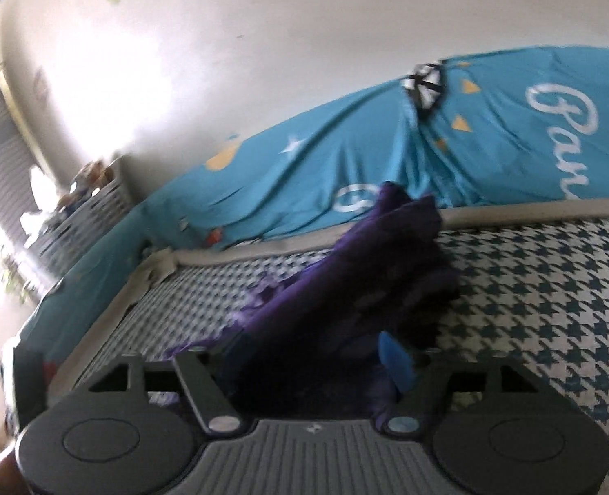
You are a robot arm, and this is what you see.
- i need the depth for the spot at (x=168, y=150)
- 0.641 m.
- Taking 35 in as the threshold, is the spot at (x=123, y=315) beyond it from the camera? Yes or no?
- no
